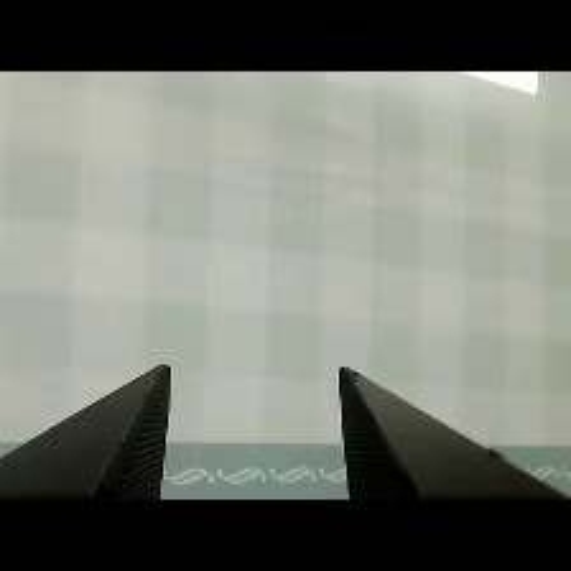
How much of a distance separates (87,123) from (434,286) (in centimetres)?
25.1

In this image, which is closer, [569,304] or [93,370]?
[93,370]

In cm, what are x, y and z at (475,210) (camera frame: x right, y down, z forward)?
(15.2, -6.2, 44.5)

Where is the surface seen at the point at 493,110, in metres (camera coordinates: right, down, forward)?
(0.169, -0.138, 0.455)

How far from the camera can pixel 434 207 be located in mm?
432

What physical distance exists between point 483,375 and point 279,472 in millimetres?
168

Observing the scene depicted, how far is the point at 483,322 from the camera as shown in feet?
1.449

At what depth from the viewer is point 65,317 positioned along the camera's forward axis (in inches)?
13.22

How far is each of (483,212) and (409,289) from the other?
0.287ft

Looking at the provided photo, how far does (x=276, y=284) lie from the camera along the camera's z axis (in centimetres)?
38.4

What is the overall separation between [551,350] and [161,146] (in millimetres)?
324

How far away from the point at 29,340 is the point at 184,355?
8.6cm

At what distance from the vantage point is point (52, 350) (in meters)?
0.332

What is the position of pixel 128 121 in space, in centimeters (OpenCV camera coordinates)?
(-8.0, -10.1, 35.5)

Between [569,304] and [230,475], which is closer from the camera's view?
[230,475]

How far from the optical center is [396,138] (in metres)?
0.423

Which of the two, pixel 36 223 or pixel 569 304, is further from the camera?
pixel 569 304

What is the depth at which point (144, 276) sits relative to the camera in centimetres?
35.4

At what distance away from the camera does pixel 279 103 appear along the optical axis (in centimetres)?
39.0

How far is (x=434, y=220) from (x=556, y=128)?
14.2 centimetres

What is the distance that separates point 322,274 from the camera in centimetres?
39.6
